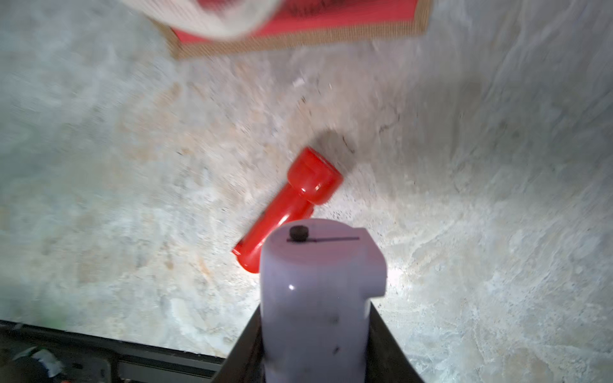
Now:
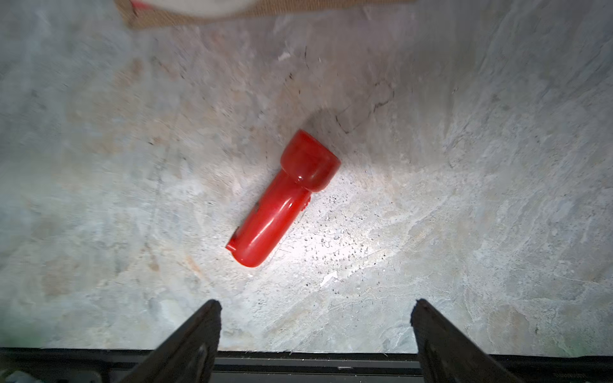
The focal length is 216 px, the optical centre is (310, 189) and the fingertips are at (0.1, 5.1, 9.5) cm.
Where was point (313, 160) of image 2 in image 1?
[316, 174]
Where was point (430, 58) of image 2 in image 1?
[435, 86]
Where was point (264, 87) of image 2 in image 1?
[279, 108]
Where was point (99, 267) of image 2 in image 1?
[124, 261]
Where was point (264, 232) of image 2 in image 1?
[266, 240]
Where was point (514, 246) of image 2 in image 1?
[531, 281]
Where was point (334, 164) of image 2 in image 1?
[336, 179]
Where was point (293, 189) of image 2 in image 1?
[296, 200]
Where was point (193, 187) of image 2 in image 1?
[210, 194]
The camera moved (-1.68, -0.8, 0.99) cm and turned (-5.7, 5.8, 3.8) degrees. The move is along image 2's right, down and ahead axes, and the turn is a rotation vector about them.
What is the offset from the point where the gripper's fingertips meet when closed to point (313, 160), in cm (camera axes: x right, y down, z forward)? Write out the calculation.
Same point in image 1: (316, 174)
Lens distortion: small
Corrected for the turn = (316, 174) rotated by (5.7, -5.8, -3.8) degrees = (292, 152)
Disparity in x = 292 - 313 = -21 px
Pixels from centre = 292 - 310 = -18 px
Depth = (focal length × move right - pixels from centre × move ahead) / disparity = (216 × (-1.68) - (-18) × 0.99) / (-21) = (-362.88 - (-17.82)) / (-21) = -345.06 / (-21) = 16.4 cm
Right of the camera = (x - centre x) × depth / focal length = (313 - 310) × 16.4 / 216 = 0.2 cm
Down from the camera = (y - centre y) × depth / focal length = (160 - 189) × 16.4 / 216 = -2.2 cm
Offset = (right, down, depth) - fingertips = (0.2, -2.2, 16.4) - (0.1, 5.1, 9.5) = (0.1, -7.3, 6.9) cm
Between the fingers? no
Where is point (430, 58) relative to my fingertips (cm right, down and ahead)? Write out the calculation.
Same point in image 1: (435, 86)
Lens distortion: small
Corrected for the turn = (435, 86) rotated by (5.7, -5.8, -3.8) degrees = (406, 57)
Disparity in x = 406 - 430 = -24 px
Pixels from centre = 406 - 310 = 96 px
Depth = (focal length × move right - pixels from centre × move ahead) / disparity = (216 × (-1.68) - 96 × 0.99) / (-24) = (-362.88 - 95.04) / (-24) = -457.92 / (-24) = 19.1 cm
Right of the camera ≈ 10.6 cm
Down from the camera ≈ -10.8 cm
Offset = (right, down, depth) - fingertips = (10.6, -10.8, 19.1) - (0.1, 5.1, 9.5) = (10.5, -15.9, 9.6) cm
Between the fingers? no
